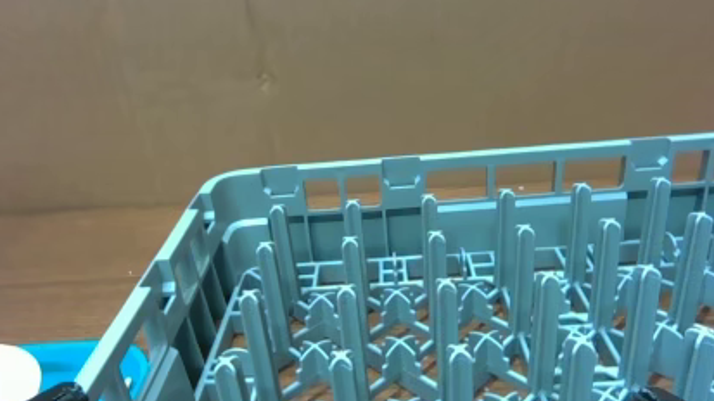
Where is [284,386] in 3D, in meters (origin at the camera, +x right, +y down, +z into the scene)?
(-0.048, 0.122, 0.366)

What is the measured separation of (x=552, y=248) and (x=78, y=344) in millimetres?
365

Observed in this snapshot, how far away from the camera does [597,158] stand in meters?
0.42

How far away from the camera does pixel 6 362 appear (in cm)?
31.9

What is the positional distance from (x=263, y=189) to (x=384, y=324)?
0.464ft

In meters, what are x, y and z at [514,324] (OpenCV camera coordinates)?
(0.107, 0.084, 0.380)

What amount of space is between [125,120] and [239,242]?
269mm

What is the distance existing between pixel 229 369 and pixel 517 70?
0.45m

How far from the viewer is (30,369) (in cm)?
31.7

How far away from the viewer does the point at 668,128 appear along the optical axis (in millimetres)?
594

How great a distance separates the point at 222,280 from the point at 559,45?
399 millimetres

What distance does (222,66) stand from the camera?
59.1 centimetres

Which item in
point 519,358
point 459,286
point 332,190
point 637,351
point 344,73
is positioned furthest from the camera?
point 344,73

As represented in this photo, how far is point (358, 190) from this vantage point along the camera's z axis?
1.470 feet

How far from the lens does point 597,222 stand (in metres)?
0.44

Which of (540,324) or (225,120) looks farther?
(225,120)

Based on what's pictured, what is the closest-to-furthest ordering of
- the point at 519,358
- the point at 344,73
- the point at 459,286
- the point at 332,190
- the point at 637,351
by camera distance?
the point at 637,351 → the point at 519,358 → the point at 459,286 → the point at 332,190 → the point at 344,73

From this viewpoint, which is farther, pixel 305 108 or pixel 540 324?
pixel 305 108

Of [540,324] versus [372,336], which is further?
[372,336]

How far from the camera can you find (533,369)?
1.047ft

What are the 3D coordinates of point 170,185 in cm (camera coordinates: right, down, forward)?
(-21.7, -1.7, 65.1)

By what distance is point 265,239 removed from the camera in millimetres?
454

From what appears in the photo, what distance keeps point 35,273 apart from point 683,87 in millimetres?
675
